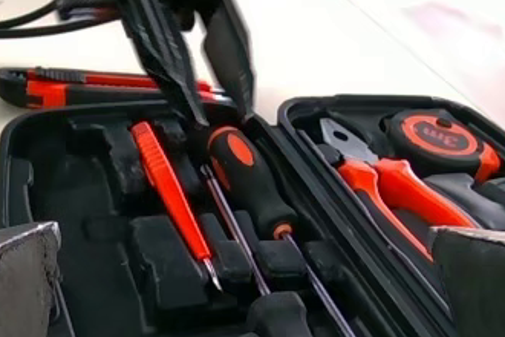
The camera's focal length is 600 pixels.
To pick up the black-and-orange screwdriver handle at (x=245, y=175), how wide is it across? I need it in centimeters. Around 2.3 cm across.
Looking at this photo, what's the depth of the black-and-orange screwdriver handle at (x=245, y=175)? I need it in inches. Looks like 11.5 in.
